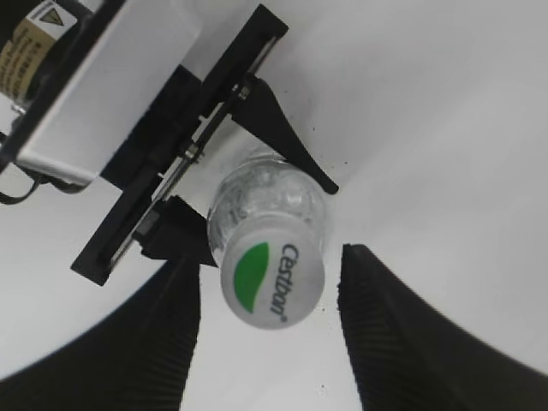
Q: Give the depth of the white cap near [272, 271] relative to the camera. Give it in millimetres. Just the number.
A: 120
Q: Say the depth of the spot at pixel [351, 260]. Give it in millimetres. Just the number.
A: 106
Q: The spot at pixel [157, 242] and the spot at pixel [201, 393]: which is further from the camera?
A: spot at pixel [201, 393]
Q: Does the spot at pixel [517, 99] lie beyond 100 mm of the camera? (Y/N)
A: Y
